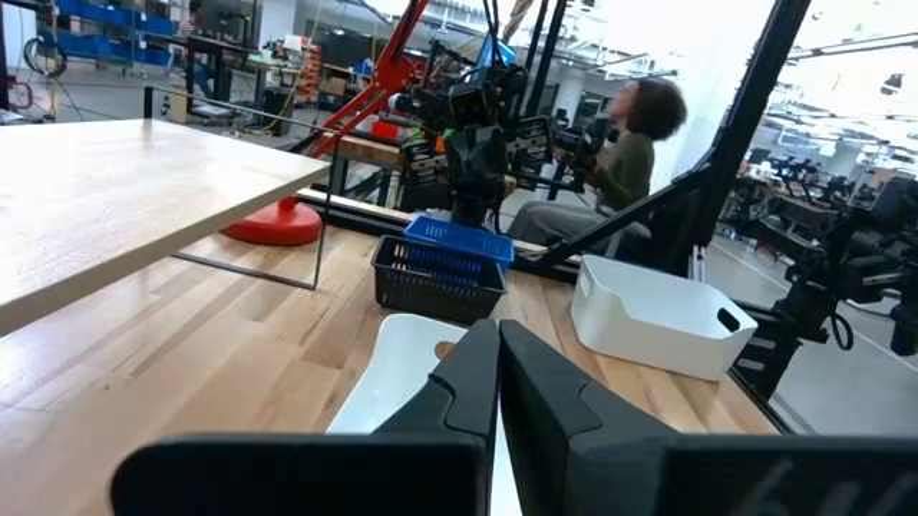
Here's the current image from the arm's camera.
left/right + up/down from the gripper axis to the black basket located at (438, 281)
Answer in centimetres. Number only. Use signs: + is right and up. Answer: (-3.9, -14.8)
